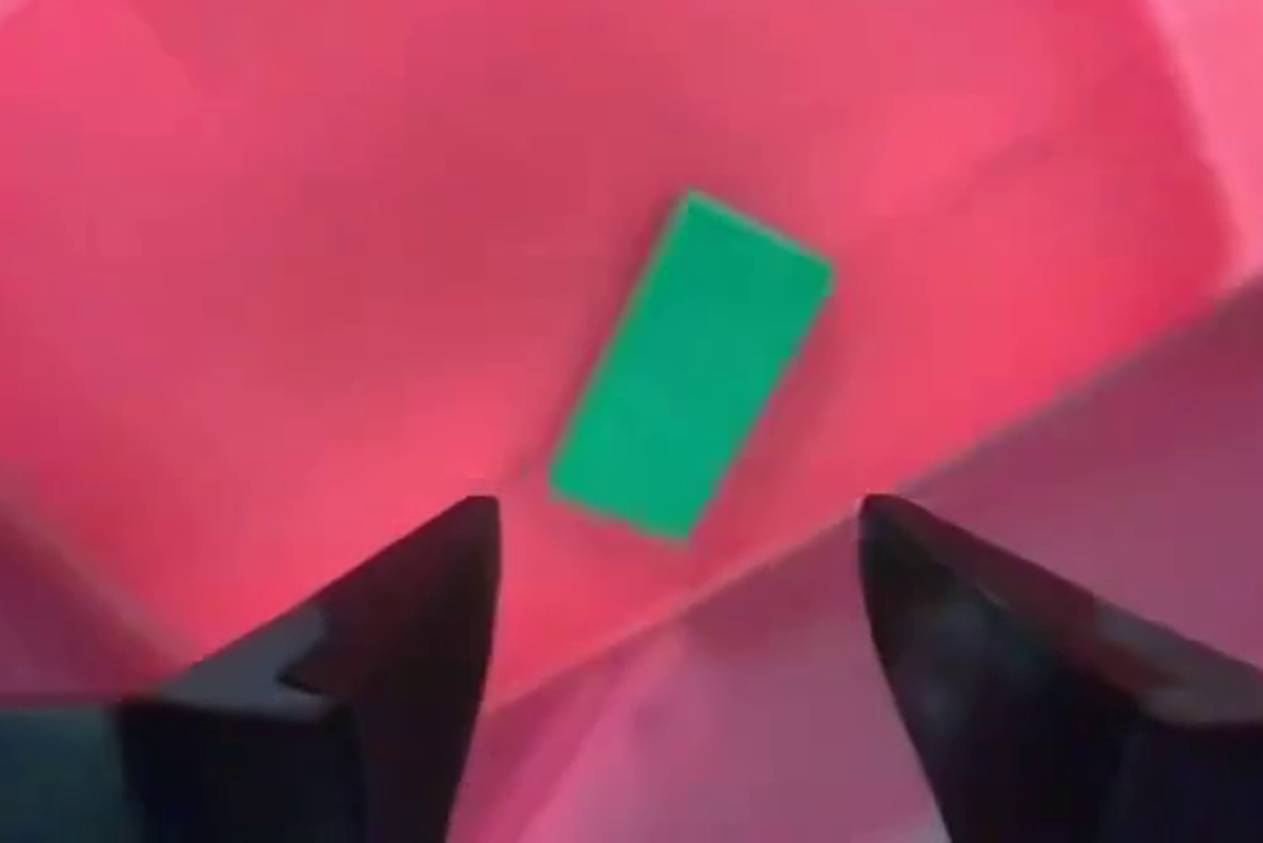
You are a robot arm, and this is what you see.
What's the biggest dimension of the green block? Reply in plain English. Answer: That's around 6.4 centimetres.
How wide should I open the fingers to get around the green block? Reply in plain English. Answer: Roughly 3.2 centimetres.
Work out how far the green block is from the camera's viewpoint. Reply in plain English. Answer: That's 15.0 centimetres.
